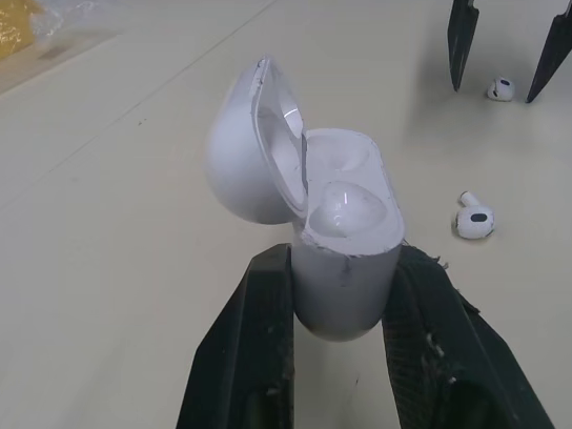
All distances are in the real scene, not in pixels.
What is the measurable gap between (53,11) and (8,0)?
0.206ft

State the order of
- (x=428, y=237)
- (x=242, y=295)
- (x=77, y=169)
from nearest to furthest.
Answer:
(x=242, y=295) < (x=428, y=237) < (x=77, y=169)

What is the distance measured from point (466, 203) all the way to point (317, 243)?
16.2cm

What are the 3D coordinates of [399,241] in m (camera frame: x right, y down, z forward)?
(0.020, 0.005, 0.072)

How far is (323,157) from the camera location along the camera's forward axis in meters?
0.09

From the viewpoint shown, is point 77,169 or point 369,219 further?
point 77,169

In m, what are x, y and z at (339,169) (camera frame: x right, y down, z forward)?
(0.011, -0.010, 0.088)

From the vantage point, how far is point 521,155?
9.54 inches

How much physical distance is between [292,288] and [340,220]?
0.02m

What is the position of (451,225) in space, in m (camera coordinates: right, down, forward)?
(0.082, 0.005, 0.201)

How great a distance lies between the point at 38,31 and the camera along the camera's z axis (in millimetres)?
460

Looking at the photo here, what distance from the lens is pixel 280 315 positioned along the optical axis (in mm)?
66

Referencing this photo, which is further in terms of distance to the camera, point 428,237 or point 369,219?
point 428,237

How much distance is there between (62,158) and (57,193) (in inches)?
1.68

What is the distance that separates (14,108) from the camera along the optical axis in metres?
0.36

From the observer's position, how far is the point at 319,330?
84 millimetres

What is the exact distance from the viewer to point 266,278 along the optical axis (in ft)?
0.24

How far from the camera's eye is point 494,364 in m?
0.06

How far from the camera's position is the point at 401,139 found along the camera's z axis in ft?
0.86

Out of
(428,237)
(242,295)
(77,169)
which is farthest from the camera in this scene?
(77,169)

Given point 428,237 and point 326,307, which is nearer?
point 326,307

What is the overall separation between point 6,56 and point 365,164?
0.49 m
